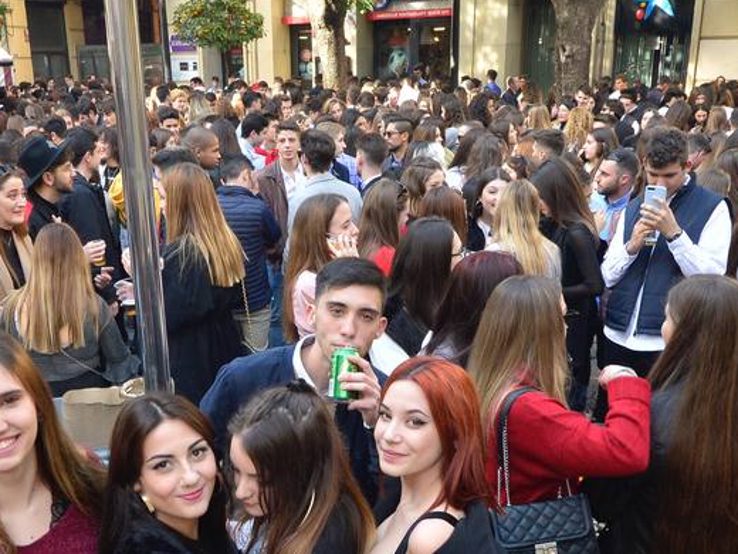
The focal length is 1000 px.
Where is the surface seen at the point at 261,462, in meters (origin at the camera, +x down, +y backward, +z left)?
(0.42, -2.23, 0.25)

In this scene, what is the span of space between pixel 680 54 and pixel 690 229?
1921 cm

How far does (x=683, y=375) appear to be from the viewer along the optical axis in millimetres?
3178

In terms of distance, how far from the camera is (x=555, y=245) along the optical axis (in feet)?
17.9

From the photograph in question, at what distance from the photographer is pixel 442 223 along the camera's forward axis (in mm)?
3995

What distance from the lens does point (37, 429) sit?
2.30 m

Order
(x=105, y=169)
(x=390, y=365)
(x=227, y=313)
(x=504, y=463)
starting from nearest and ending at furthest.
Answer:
(x=504, y=463)
(x=390, y=365)
(x=227, y=313)
(x=105, y=169)

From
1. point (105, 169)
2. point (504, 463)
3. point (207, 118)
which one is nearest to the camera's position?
point (504, 463)

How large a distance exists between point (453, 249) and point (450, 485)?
1.70m

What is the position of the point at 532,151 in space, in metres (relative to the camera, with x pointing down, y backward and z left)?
(-0.90, -7.65, -1.20)

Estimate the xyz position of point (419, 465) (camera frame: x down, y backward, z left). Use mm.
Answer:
(481, -2510, -126)

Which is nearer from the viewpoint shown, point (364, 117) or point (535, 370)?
point (535, 370)

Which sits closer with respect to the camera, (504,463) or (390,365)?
(504,463)

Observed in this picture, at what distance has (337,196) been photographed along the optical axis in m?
4.92

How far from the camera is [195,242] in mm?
5356

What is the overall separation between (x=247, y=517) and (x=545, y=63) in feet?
77.0

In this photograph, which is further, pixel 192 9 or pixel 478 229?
pixel 192 9

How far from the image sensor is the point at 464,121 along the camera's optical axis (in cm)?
1208

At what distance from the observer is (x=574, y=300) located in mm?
5706

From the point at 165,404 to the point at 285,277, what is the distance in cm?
284

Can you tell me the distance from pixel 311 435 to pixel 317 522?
202mm

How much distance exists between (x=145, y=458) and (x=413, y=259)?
6.57ft

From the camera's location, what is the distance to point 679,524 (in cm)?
309
